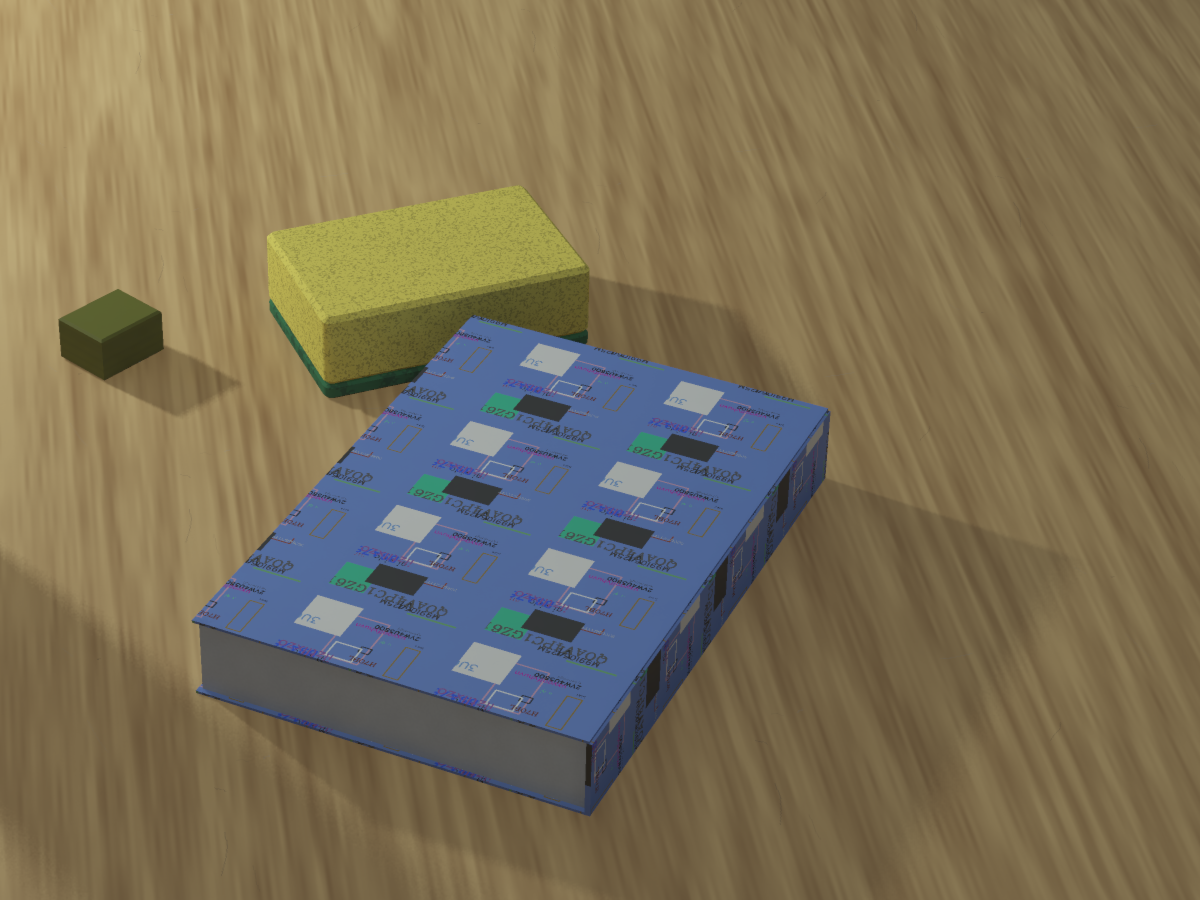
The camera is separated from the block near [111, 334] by 49.6 in.
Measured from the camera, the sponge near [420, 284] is 49.7 in away.
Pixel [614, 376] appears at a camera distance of 48.1 in.
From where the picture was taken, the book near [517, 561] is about 44.3 in away.
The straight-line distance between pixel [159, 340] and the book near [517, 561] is 8.9 in.
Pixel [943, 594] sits 46.0 in from the camera.
